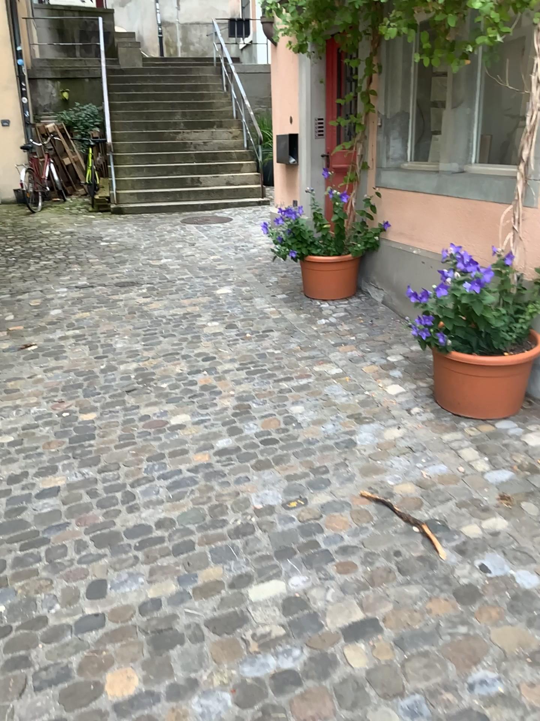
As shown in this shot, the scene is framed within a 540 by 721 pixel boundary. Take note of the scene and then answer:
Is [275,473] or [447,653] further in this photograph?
[275,473]

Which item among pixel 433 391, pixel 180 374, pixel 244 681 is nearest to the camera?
pixel 244 681

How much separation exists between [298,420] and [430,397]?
2.48 ft

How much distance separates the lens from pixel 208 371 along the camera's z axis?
11.7 feet

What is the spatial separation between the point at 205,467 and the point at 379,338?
1.76 meters

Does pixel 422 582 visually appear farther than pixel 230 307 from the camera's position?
No

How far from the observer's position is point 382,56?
444cm

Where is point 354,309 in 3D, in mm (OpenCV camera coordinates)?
(638, -319, 4473)

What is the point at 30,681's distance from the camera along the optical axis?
1715 millimetres

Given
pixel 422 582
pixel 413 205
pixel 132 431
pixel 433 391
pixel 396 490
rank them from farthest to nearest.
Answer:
pixel 413 205 > pixel 433 391 > pixel 132 431 > pixel 396 490 > pixel 422 582

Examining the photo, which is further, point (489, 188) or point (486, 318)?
point (489, 188)

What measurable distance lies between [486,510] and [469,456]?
37 centimetres

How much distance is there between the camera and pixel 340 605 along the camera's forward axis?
194 cm

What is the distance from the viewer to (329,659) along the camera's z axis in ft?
5.78

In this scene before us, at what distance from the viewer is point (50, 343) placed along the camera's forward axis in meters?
4.03

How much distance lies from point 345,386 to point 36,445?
5.40 ft

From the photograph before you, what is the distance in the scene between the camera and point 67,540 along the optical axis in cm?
227

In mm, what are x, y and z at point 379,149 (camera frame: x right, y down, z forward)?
(867, -1588, 4688)

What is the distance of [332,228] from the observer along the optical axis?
4555 millimetres

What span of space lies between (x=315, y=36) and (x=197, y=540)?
140 inches

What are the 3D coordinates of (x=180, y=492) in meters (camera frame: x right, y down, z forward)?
(-0.37, 0.59, 2.51)

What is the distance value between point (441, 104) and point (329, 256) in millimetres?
1294

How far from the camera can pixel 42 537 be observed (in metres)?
2.29
